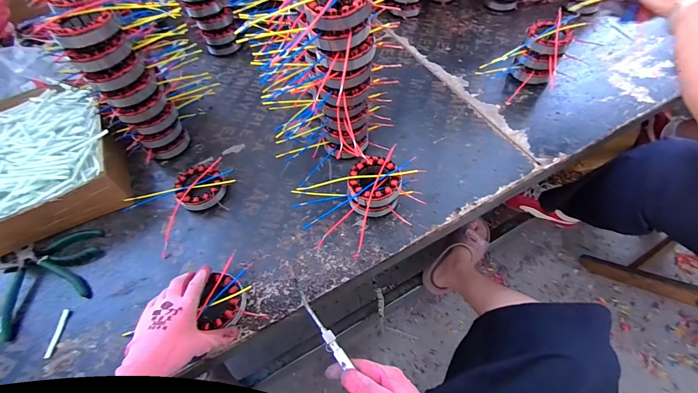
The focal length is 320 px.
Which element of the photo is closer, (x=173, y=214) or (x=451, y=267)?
(x=173, y=214)

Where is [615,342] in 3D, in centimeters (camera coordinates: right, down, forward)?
(74.6, 41.0, 90.2)

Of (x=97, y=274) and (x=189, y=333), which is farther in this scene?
(x=97, y=274)

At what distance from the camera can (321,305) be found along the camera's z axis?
3.316 ft

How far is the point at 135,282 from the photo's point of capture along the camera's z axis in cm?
52.5

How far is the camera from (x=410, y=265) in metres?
1.08

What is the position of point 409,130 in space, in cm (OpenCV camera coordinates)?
(12.4, -13.5, 65.7)

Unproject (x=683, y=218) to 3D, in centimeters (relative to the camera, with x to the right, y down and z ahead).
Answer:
(60.0, 3.9, 57.7)

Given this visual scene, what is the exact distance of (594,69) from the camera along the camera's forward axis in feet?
2.36

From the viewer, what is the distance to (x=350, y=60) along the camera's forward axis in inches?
17.87

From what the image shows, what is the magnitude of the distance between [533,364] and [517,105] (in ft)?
1.60

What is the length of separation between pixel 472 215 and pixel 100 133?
27.00 inches

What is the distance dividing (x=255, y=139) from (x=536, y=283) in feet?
3.06

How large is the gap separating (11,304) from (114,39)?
45.7 centimetres

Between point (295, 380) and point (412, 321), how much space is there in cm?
38.0

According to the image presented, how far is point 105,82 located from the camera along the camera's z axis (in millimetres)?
516

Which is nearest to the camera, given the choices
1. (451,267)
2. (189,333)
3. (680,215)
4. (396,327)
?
(189,333)

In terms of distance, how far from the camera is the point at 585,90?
27.16 inches

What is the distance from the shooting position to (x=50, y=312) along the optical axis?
500 mm

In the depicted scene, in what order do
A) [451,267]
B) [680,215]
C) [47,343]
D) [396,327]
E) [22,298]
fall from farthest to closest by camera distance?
[396,327], [451,267], [680,215], [22,298], [47,343]

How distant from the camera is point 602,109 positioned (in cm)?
65.4

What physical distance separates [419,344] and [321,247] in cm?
60.7
